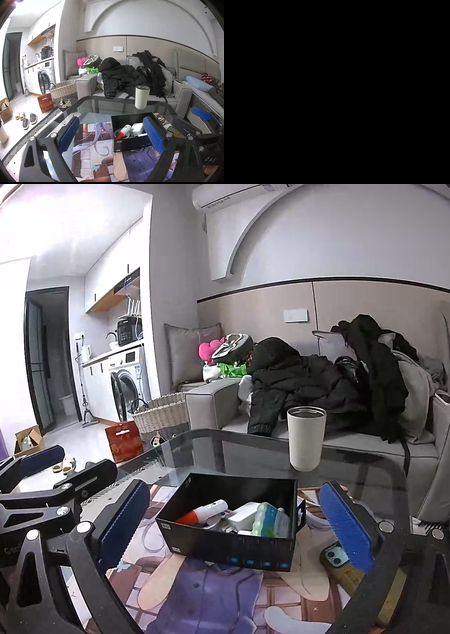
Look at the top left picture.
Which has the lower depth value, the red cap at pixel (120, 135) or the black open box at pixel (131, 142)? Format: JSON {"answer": "black open box"}
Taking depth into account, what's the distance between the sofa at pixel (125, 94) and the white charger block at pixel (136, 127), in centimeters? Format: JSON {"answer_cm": 62.2}
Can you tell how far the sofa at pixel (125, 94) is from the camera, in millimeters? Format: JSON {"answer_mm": 910}
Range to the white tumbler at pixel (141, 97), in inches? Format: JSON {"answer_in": 17.7}
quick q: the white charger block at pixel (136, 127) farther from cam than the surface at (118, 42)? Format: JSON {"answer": false}
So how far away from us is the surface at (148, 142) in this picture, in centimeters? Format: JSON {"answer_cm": 23.0}
